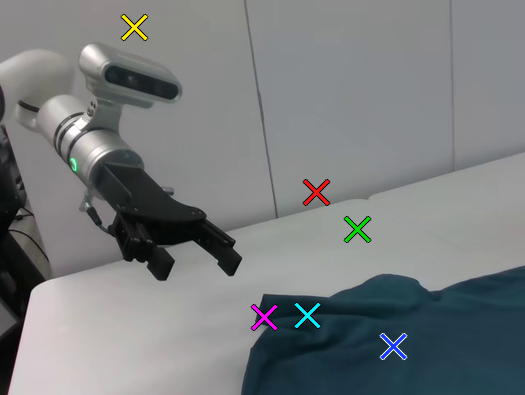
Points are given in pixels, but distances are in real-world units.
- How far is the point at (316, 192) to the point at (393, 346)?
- 44.2 cm
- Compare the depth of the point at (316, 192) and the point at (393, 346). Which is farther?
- the point at (316, 192)
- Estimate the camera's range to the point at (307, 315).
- 57.3 cm
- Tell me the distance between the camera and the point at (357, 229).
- 81.3 cm
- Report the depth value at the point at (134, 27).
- 72.7 cm
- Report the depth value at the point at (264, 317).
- 59.1 cm
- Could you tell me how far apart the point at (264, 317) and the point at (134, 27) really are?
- 45.4 cm
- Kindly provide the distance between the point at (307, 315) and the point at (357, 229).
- 27.4 cm
